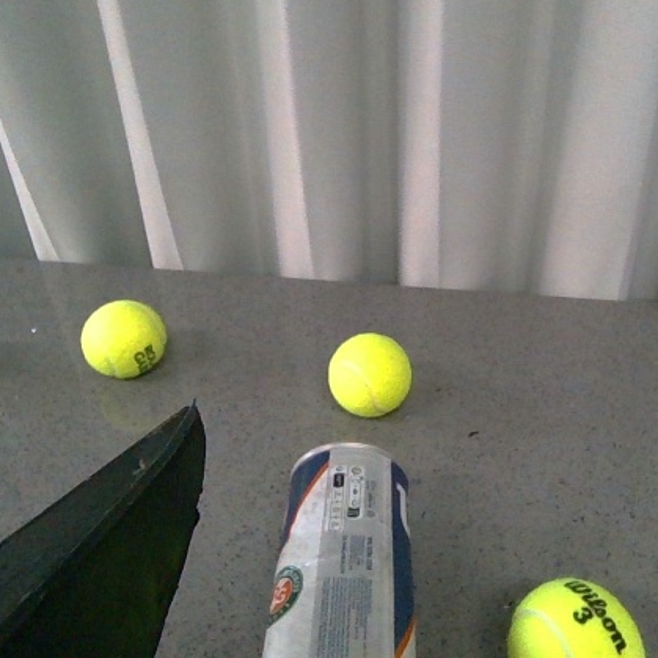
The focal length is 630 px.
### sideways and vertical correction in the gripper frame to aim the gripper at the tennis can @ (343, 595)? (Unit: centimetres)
Go 3.8 centimetres left and 21.4 centimetres down.

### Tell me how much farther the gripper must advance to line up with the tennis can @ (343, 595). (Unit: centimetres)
11.3 centimetres more.

